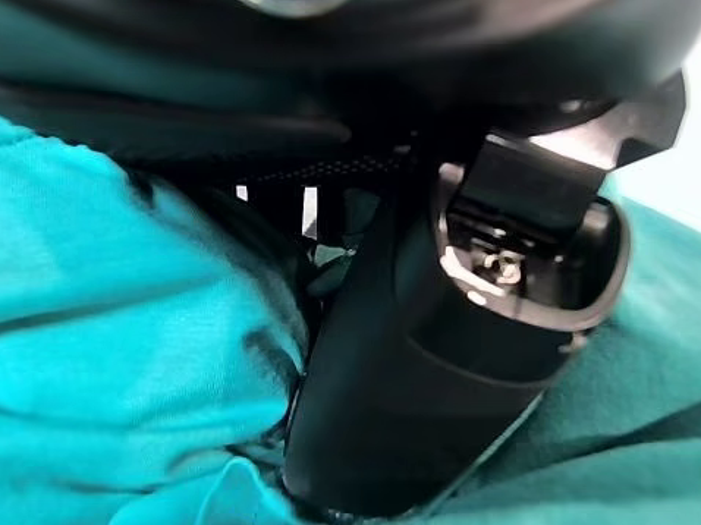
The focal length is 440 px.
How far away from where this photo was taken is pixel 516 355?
62mm

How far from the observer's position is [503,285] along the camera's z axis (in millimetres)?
63

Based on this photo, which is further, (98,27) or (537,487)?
(537,487)

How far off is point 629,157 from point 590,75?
0.018 m

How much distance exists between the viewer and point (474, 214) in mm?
65

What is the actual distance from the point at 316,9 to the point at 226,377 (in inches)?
2.52

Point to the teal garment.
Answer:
(28, 389)

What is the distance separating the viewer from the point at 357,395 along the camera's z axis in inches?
3.02

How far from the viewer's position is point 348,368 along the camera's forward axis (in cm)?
7.6

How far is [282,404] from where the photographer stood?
0.289 feet

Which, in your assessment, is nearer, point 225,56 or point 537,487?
point 225,56

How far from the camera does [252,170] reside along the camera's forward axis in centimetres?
7.9

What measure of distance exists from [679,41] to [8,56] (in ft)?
0.261

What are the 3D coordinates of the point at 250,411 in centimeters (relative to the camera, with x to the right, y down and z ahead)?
(-2.0, 3.0, 8.7)

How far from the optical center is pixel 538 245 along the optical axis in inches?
2.65

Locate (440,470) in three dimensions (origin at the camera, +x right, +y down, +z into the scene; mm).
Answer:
(17, 39, 84)

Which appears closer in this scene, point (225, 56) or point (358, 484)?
point (225, 56)

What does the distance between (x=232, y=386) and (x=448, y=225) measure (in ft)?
0.168
